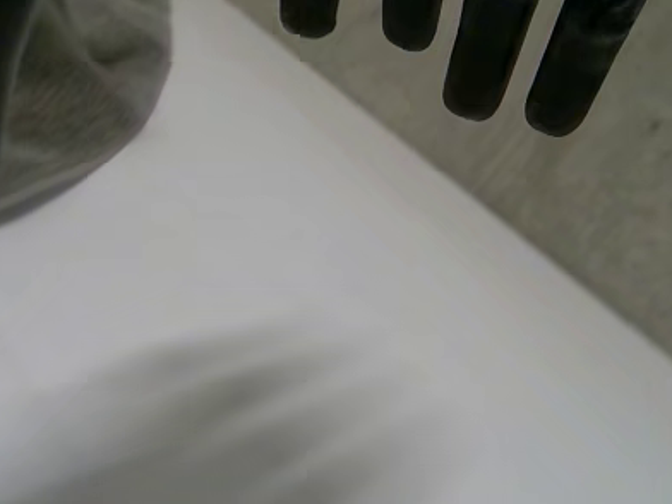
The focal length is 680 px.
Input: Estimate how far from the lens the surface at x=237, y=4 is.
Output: ~84.4 centimeters
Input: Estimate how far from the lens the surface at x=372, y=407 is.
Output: ~29.9 centimeters
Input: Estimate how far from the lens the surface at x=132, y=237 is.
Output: ~30.6 centimeters
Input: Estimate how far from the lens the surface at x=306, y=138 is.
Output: ~55.9 centimeters
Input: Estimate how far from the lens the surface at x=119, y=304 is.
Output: ~26.4 centimeters
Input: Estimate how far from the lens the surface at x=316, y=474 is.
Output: ~24.7 centimeters
